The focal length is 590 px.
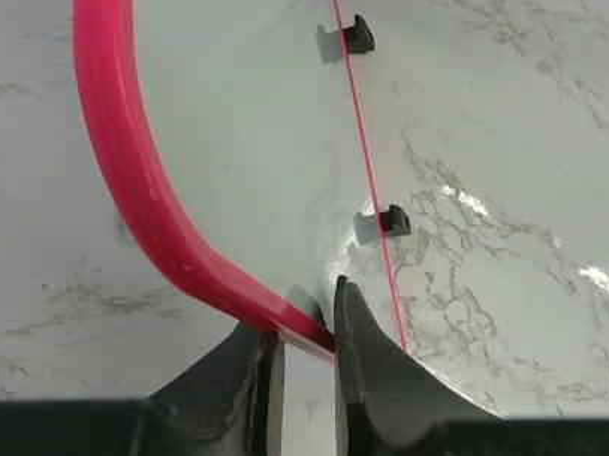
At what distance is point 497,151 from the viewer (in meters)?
0.422

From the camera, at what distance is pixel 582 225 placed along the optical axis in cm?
40.8

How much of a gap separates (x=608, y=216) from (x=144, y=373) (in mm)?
331

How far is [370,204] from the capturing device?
1.271ft

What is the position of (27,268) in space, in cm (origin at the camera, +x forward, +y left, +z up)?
(34.3, 16.2, -2.4)

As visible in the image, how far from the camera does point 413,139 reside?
41.5cm

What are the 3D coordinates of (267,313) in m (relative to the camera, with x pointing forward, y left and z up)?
(0.106, 0.007, -0.015)

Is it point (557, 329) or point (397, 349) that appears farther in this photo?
point (557, 329)

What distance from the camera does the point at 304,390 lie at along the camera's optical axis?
33.8cm

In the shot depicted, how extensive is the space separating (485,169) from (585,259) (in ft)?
0.301

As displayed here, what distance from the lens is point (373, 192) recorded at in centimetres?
39.3

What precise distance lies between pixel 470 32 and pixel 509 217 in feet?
0.528

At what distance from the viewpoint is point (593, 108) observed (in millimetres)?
450

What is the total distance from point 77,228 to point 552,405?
0.310m

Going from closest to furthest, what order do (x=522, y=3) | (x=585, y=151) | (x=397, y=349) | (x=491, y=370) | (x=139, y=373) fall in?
(x=397, y=349), (x=139, y=373), (x=491, y=370), (x=585, y=151), (x=522, y=3)

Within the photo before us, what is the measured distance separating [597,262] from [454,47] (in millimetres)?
194

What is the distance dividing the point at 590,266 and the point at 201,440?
0.407 m

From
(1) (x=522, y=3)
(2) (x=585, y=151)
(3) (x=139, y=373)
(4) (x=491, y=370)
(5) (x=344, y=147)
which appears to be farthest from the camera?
(1) (x=522, y=3)

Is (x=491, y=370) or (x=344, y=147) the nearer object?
(x=491, y=370)

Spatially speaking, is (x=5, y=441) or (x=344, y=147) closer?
(x=5, y=441)

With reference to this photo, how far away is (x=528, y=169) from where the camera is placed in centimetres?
42.0

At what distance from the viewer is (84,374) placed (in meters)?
0.325

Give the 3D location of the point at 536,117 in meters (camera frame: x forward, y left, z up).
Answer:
(0.439, -0.175, 0.084)
